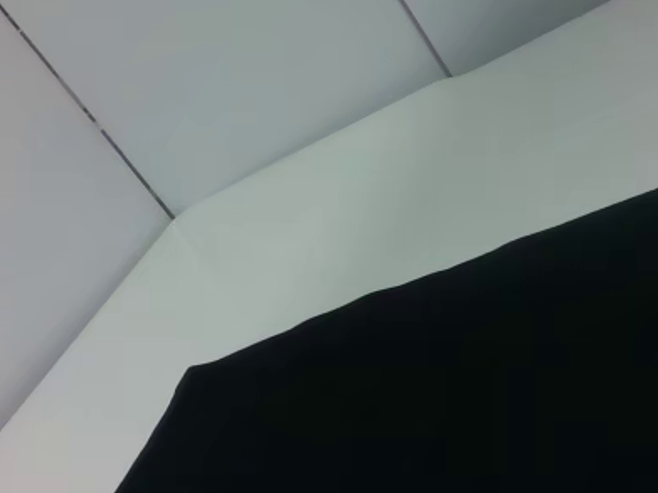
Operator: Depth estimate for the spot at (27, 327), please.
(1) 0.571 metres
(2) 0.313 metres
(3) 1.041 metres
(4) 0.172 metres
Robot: (3) 1.041 metres
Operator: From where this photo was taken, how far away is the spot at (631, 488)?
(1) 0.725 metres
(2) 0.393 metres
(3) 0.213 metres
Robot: (2) 0.393 metres
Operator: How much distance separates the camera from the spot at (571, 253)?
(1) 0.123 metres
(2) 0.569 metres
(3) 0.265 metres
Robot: (2) 0.569 metres
